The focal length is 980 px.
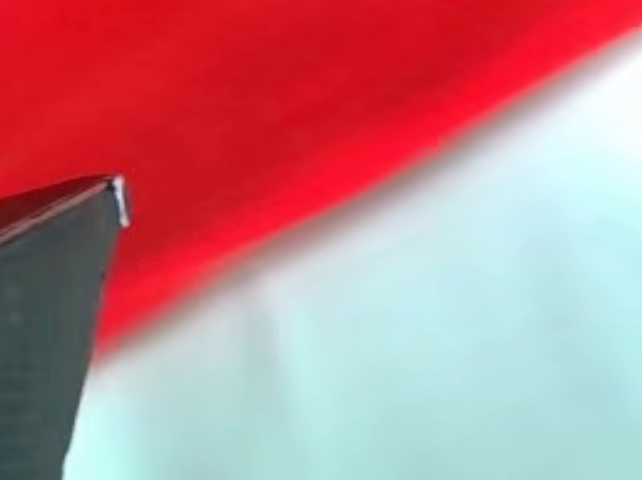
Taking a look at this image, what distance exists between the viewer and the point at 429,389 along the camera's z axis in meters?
0.135

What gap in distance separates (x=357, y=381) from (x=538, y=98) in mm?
47

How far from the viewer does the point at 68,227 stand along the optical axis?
92mm

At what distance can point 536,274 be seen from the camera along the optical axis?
129mm

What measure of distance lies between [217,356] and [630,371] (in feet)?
0.204

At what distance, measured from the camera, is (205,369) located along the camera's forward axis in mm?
154

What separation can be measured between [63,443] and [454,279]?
6.0 cm

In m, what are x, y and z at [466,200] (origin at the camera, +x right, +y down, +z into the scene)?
(0.020, -0.006, 0.135)

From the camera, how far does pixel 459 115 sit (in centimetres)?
13.1

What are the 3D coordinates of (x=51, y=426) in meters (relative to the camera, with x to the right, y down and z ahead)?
(-0.023, 0.015, 0.089)

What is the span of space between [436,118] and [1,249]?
0.225 feet

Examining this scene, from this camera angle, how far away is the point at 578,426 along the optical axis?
124 mm

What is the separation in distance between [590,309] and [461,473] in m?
0.027

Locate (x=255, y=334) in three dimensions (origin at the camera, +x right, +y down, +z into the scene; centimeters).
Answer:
(-0.9, 1.4, 15.0)

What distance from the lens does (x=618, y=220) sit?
4.90 inches

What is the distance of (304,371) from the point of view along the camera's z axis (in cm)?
14.5

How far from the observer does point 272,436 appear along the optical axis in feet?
0.481

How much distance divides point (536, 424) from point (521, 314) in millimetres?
14
